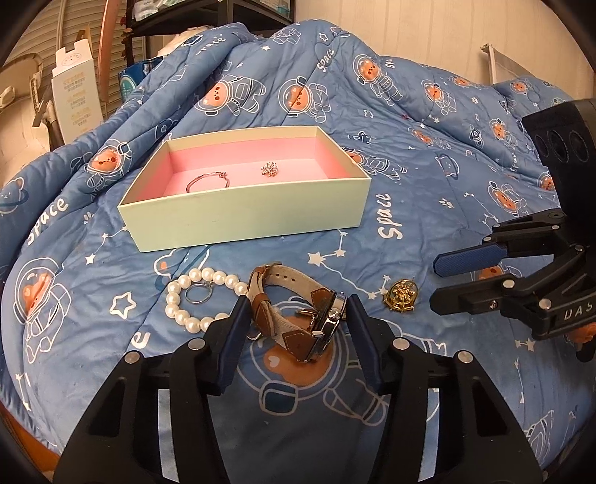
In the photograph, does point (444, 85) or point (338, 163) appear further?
point (444, 85)

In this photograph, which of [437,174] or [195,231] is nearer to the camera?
[195,231]

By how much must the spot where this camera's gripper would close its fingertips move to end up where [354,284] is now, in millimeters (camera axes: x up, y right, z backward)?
(4, 40, -25)

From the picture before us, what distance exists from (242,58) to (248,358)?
478 millimetres

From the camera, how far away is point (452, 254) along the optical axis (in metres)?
0.139

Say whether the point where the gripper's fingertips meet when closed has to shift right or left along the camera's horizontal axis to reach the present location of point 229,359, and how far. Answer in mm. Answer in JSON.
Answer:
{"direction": "left", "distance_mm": 26}

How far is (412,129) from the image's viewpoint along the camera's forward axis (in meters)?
0.431

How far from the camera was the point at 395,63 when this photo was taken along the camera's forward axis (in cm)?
41.7

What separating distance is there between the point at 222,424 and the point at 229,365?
1.79 inches

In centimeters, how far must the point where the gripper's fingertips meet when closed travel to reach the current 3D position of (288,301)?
1.5

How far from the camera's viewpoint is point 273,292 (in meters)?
0.148

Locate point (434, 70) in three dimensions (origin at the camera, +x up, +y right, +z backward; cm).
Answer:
(53.5, 43.1, -47.0)

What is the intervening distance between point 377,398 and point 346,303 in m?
0.056

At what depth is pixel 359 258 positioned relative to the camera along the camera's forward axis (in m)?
0.174

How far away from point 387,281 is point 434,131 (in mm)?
497

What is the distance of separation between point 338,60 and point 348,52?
0.035m

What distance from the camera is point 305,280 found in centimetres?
13.6

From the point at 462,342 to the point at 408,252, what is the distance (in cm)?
9.0

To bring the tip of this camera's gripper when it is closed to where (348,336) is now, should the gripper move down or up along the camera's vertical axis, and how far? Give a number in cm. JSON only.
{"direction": "down", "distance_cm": 2.2}

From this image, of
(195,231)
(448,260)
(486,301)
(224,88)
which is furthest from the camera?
(224,88)

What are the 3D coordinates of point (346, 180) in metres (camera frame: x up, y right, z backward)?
(0.044, 0.036, -0.162)

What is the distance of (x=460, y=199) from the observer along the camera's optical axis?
0.845ft

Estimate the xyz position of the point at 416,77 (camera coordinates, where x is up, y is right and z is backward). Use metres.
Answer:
(0.407, 0.298, -0.406)

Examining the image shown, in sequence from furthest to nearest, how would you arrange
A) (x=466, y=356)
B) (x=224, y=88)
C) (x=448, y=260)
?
(x=224, y=88) > (x=448, y=260) > (x=466, y=356)

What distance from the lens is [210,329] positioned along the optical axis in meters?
0.086

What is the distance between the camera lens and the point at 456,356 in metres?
0.061

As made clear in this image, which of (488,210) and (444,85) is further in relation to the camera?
(444,85)
